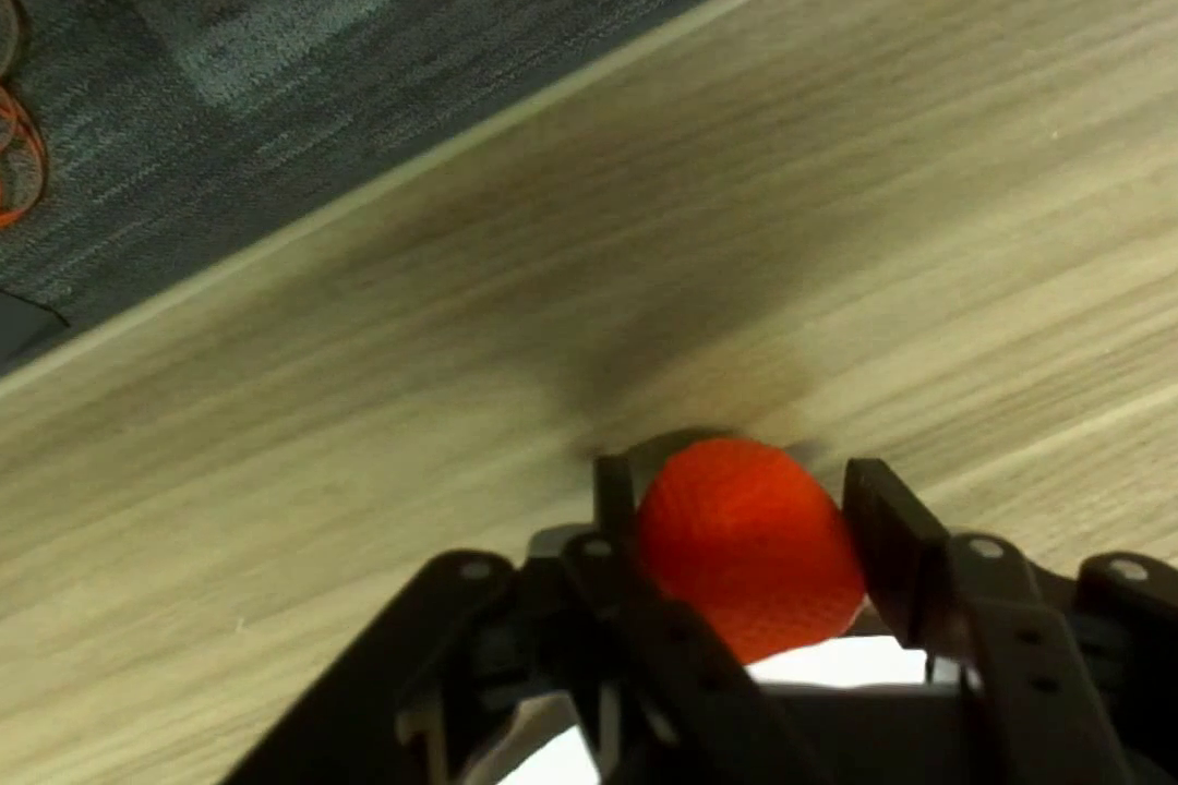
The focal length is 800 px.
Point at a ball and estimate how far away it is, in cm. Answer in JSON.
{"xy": [753, 545], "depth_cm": 14.9}
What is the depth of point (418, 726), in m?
0.092
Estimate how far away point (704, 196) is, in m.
0.156
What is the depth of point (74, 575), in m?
0.178
